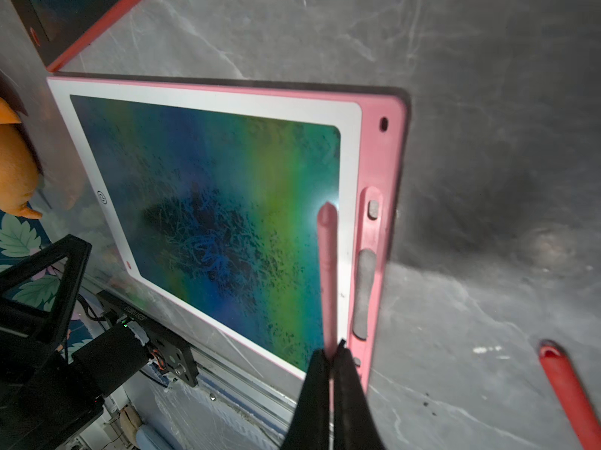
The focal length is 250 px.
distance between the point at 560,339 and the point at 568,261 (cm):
3.2
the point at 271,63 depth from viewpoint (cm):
10.9
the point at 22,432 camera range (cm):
25.0
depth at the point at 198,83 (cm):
13.6
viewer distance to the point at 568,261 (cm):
8.0
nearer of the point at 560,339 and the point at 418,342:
point at 560,339
